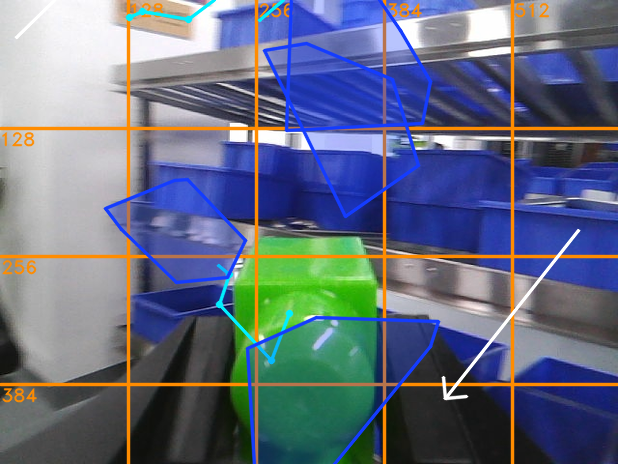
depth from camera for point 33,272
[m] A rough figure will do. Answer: 2.0m.
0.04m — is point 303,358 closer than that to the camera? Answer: No.
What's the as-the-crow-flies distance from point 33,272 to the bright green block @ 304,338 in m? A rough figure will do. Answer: 2.3m.
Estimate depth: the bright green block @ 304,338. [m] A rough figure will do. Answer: 0.1m.
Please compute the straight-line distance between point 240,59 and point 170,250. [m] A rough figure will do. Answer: 1.2m.
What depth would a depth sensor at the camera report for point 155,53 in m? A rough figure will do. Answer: 2.1m.
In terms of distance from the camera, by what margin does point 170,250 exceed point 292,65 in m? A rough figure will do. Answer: 1.0m.
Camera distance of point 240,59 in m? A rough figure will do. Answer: 1.4m.
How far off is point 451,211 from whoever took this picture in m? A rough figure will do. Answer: 1.5m.
